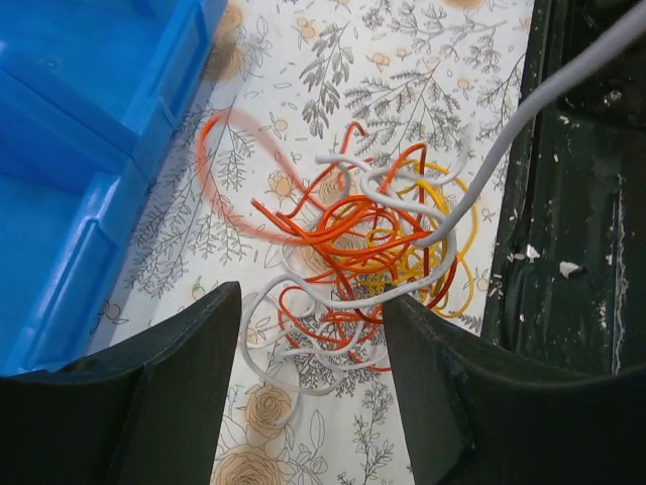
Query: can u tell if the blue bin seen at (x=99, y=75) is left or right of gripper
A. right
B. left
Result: B.
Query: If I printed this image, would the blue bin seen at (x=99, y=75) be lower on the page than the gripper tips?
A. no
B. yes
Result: A.
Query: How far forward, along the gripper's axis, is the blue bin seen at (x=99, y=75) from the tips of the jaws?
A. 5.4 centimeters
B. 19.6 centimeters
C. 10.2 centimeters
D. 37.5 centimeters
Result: B.
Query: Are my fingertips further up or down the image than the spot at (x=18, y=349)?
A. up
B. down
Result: A.
